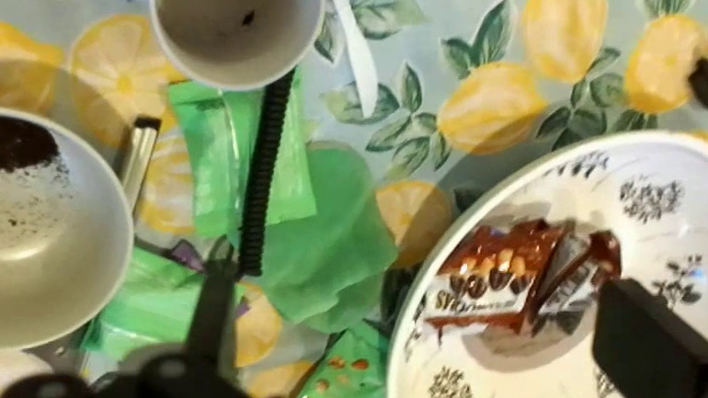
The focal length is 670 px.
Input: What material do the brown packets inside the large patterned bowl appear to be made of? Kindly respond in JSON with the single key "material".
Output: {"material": "plastic"}
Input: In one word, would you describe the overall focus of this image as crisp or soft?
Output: Soft
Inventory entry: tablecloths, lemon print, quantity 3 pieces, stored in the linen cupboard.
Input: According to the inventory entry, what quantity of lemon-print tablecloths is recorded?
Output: 3 pieces
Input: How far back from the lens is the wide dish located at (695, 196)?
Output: roughly 0.537 m
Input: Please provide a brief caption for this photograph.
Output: Bowls and wrappers on a lemon-patterned tablecloth
